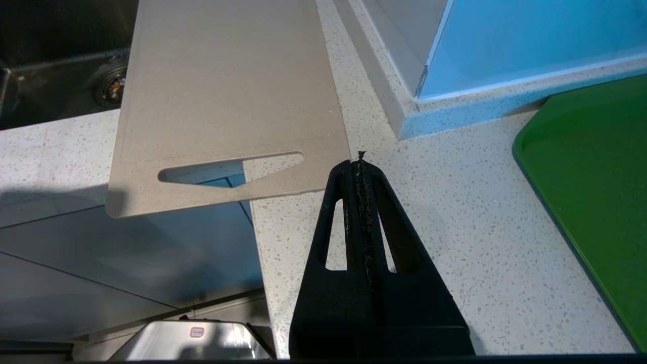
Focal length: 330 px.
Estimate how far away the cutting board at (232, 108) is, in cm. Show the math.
True size ~ 24.8 cm
Edge pixels: (121, 108), (339, 108)
Apparent size = 339 - 121 = 218 px
Distance = focal length * true size / apparent size = 330 * 24.8 / 218 = 37.5 cm
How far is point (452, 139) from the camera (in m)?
0.346
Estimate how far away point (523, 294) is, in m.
0.271
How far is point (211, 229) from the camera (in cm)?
50.9
